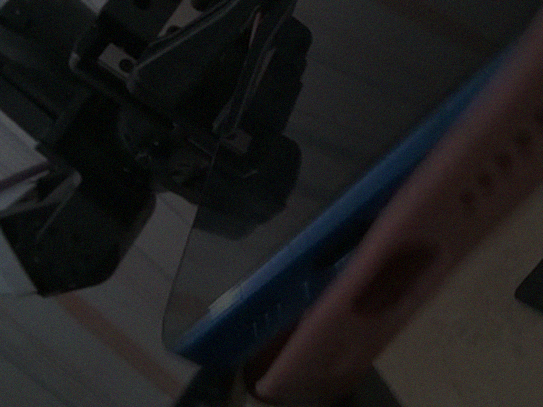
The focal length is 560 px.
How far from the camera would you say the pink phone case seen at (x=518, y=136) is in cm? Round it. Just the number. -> 5
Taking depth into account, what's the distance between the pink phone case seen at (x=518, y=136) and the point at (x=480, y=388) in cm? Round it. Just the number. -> 48
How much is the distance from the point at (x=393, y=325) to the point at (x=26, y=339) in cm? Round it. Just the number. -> 83
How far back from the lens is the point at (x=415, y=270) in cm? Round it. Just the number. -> 6
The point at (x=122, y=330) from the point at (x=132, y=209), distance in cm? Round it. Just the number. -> 54
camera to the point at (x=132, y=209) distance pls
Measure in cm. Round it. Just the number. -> 31
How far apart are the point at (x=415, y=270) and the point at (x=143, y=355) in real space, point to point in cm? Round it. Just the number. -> 81
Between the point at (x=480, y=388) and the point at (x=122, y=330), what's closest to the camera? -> point at (x=480, y=388)
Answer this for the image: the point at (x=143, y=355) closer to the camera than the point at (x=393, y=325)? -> No.
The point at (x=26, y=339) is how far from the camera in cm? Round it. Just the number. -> 80
